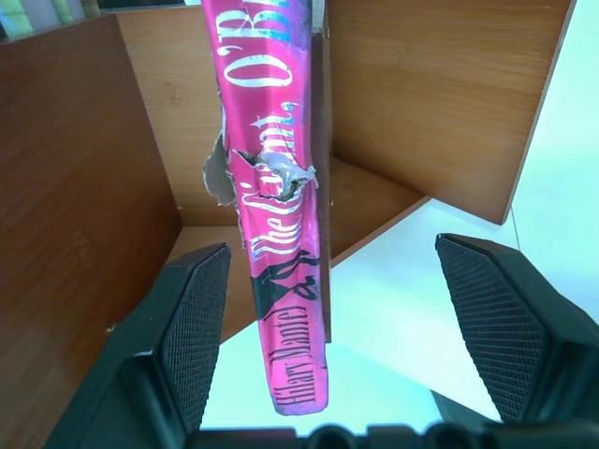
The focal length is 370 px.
The spot at 290,119: more than 3 inches from the lens or not?
1) Yes
2) No
=> 1
how far away is the spot at 554,357 from the camera in this shot
1) 2.5 inches
2) 1.5 inches
=> 1
Could you estimate how much farther the spot at 83,290 is from the camera than the spot at 42,88?
1) 1.8 inches
2) 1.2 inches
3) 0.8 inches
=> 2
